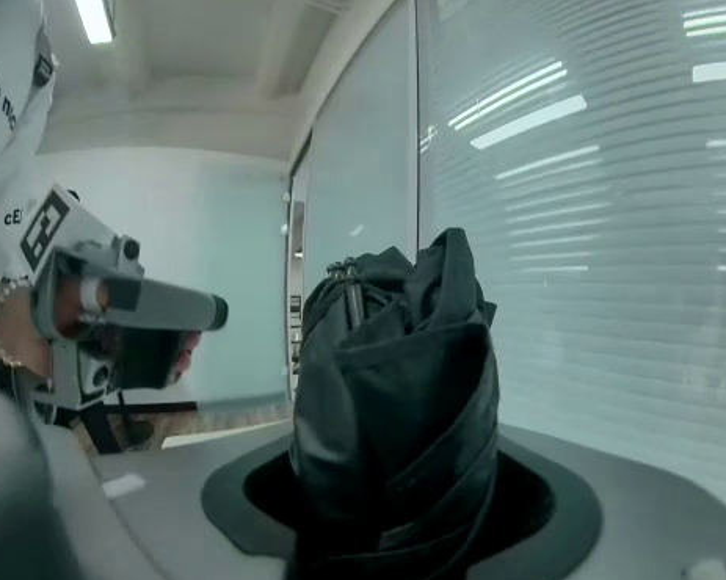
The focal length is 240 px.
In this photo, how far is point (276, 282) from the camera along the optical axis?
2.664 m

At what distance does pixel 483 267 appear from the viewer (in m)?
0.376

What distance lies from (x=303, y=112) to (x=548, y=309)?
2845 mm

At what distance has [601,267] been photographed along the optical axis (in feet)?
0.681

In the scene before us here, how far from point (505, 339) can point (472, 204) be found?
25.3 centimetres

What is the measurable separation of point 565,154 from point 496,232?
0.165 metres

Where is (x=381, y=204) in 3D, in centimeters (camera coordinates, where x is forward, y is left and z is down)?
(72.4, -5.4, -26.8)

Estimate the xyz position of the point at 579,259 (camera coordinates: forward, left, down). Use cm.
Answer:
(23.4, -28.0, -4.6)

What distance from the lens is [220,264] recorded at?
2368 mm

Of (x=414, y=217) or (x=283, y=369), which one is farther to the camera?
(x=283, y=369)

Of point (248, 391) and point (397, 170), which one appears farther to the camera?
point (248, 391)

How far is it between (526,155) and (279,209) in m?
2.749

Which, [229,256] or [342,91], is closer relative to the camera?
[342,91]

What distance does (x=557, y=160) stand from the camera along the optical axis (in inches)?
10.03

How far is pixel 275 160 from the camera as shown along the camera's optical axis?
8.559 ft

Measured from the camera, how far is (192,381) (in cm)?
214.6

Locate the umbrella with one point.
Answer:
(395, 413)

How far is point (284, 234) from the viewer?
106.17 inches
